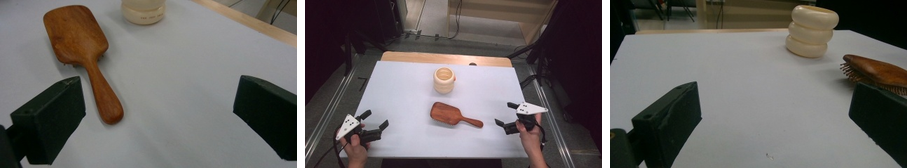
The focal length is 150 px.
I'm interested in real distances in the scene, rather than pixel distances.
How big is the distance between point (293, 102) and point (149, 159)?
14.9 centimetres

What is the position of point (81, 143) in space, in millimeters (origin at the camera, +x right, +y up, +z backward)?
(-80, -71, -182)

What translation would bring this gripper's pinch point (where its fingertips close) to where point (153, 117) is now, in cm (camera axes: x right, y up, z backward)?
(-0.2, -3.9, -9.2)

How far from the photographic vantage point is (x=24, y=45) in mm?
284

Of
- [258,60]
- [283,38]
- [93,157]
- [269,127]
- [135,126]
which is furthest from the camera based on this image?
[283,38]

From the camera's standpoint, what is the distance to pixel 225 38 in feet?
1.051

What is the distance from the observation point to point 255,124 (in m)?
0.078

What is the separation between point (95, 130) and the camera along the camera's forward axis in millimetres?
192

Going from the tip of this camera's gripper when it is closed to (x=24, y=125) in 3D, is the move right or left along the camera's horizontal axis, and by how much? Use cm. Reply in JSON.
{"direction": "left", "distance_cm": 5.3}

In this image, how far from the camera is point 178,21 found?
0.355 metres

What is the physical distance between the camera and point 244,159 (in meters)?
0.175

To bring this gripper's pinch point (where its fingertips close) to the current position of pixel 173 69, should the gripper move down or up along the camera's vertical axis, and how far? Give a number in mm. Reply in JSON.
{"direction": "up", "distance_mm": 31}

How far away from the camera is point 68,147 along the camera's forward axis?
17.8 centimetres

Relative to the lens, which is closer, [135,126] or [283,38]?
[135,126]

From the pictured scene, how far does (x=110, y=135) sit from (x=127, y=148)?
0.027 m

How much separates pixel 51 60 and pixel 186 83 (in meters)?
0.233

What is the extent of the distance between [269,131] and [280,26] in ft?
5.301

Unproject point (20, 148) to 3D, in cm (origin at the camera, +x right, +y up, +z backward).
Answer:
(-4.6, -2.3, -5.4)

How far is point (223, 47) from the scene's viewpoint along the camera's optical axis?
11.91 inches

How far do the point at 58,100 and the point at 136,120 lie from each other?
0.144m

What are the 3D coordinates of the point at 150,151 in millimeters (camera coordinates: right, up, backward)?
(2, -80, -179)

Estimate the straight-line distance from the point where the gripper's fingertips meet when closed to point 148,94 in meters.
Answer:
0.116

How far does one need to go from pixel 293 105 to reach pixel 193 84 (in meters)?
0.182

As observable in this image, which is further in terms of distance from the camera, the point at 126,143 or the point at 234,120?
the point at 234,120

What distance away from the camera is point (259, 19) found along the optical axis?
1328mm

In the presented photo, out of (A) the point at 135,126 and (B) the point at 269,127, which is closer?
(B) the point at 269,127

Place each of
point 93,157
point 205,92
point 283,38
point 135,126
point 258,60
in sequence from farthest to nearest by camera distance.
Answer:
point 283,38, point 258,60, point 205,92, point 135,126, point 93,157
